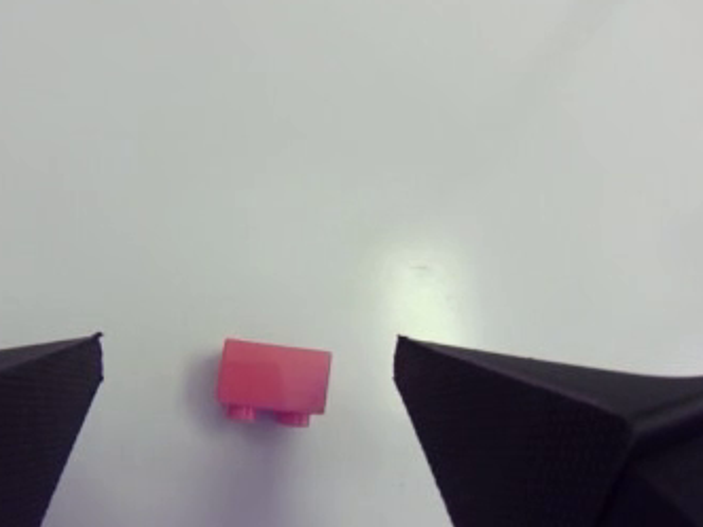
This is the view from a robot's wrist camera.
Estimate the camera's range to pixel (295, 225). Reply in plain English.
The depth of pixel (295, 225) is 18.4 cm.
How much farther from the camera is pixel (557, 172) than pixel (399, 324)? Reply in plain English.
Behind pixel (399, 324), at a greater camera distance, sits pixel (557, 172), by 3.7 cm.
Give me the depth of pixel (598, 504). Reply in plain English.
In camera coordinates, pixel (598, 504) has a depth of 4.9 cm.
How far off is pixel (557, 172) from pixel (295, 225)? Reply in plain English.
Going straight from pixel (295, 225) to pixel (557, 172) covers 13.2 cm.
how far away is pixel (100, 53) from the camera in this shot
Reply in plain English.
By my estimate, pixel (100, 53) is 18.7 cm from the camera.
